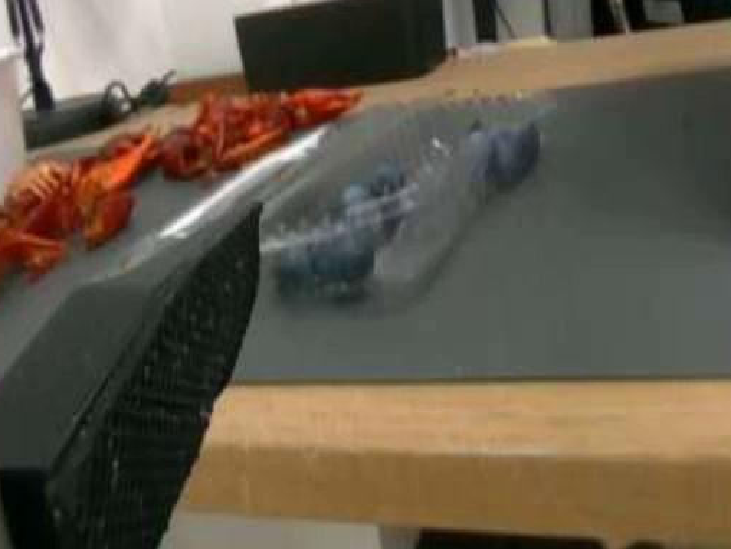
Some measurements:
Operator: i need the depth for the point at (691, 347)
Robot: 216 millimeters
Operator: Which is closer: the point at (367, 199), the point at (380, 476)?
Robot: the point at (380, 476)
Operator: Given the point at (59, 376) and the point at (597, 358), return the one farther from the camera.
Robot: the point at (597, 358)
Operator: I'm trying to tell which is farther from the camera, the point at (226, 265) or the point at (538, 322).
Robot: the point at (538, 322)
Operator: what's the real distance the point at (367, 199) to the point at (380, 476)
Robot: 152 millimeters
